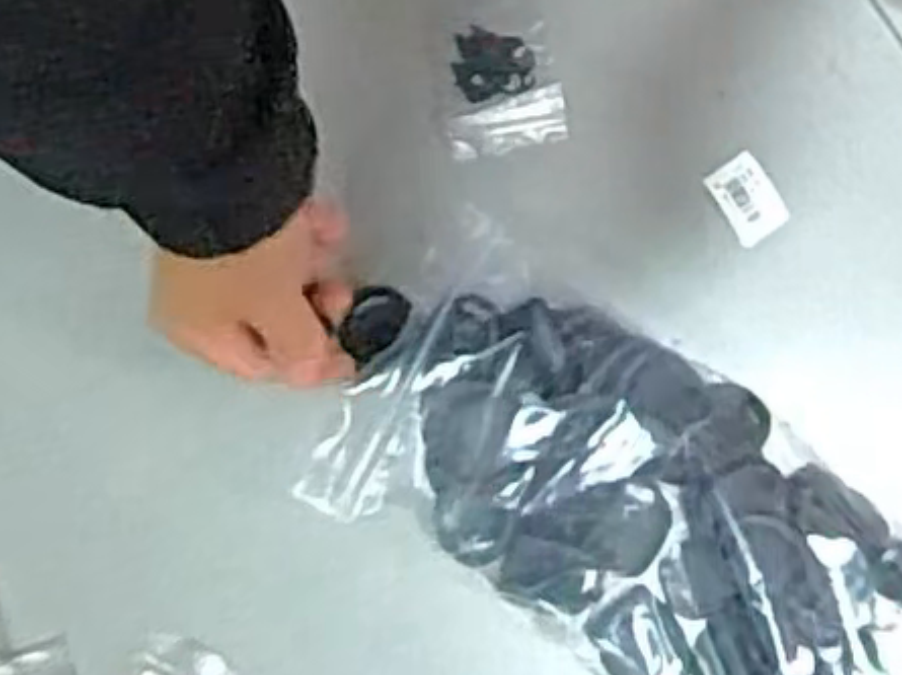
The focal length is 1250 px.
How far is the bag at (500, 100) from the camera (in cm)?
53.3
